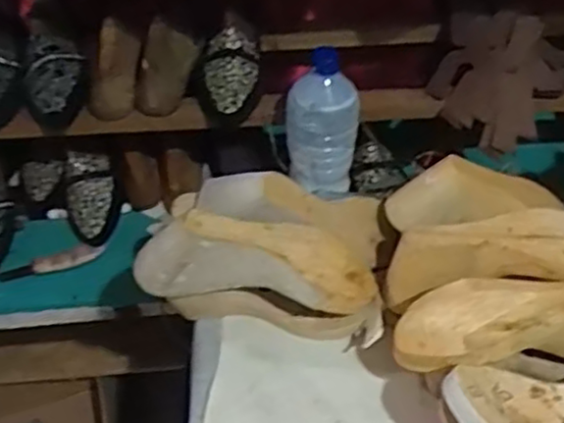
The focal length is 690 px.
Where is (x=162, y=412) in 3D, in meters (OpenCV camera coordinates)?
(-0.241, 0.406, 1.394)

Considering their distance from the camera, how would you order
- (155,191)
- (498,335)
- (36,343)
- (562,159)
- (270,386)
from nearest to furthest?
(498,335) → (270,386) → (155,191) → (562,159) → (36,343)

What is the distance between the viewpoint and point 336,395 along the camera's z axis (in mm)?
675

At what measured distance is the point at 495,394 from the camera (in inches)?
22.14

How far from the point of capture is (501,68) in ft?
3.00

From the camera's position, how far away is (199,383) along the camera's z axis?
0.68 m

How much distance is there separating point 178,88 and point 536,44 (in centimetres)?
47.9

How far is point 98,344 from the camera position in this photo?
50.58 inches

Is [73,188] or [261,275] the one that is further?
[73,188]

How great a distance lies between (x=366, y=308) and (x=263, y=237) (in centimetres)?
13.6

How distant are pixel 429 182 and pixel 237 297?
0.22 meters

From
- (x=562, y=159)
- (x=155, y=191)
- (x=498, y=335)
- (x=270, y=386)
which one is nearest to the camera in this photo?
(x=498, y=335)

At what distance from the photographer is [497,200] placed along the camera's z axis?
68.4 cm

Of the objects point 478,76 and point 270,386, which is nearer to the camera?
point 270,386

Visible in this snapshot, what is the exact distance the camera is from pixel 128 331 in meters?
1.27

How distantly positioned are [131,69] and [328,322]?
388mm

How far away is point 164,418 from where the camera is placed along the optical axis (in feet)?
4.57

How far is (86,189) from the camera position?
96.0cm

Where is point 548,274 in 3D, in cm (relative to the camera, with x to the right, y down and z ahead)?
(25.1, 5.9, 64.2)

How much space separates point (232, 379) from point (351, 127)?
1.079ft

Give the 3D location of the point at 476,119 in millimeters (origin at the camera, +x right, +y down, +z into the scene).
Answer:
(250, -119, 889)

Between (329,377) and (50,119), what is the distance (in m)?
0.43

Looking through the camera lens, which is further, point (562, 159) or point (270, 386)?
point (562, 159)
